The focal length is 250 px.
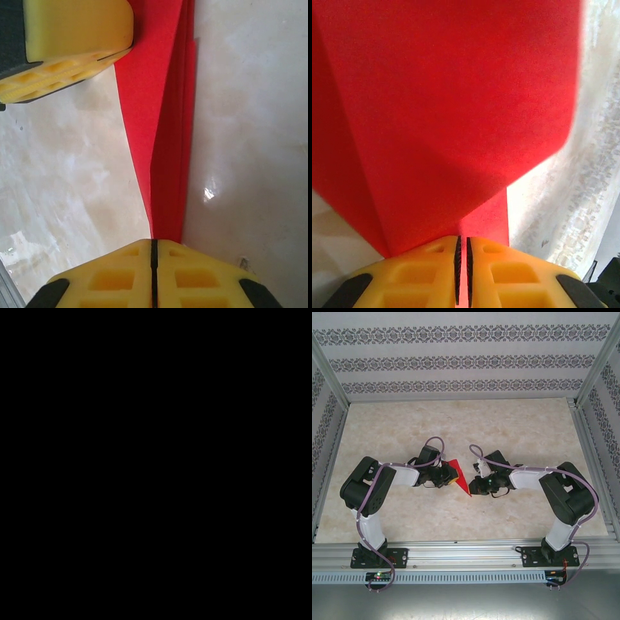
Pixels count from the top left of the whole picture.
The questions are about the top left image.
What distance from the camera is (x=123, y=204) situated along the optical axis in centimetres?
12.3

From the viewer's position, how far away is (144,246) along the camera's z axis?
82 millimetres

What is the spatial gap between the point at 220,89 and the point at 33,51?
57mm

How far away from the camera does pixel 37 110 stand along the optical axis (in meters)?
0.17

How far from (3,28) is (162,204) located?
0.07m

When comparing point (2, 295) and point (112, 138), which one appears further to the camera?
point (2, 295)

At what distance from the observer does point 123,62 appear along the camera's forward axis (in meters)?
0.10

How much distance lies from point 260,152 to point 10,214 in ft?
0.79

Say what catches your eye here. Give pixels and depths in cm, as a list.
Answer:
- folded strip (166, 141): 9.1 cm

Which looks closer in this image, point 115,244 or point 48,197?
point 115,244

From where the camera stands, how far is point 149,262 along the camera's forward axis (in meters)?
0.07

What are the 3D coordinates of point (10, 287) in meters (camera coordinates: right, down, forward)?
(-0.158, 0.147, 0.273)

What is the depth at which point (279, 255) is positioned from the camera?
0.251 feet

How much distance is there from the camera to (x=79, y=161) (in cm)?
14.3

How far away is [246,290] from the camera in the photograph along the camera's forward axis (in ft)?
0.19

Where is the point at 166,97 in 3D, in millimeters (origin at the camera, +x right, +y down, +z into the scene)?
(4, -20, 89)

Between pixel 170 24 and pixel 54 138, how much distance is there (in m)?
0.11

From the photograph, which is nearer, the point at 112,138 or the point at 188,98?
the point at 188,98
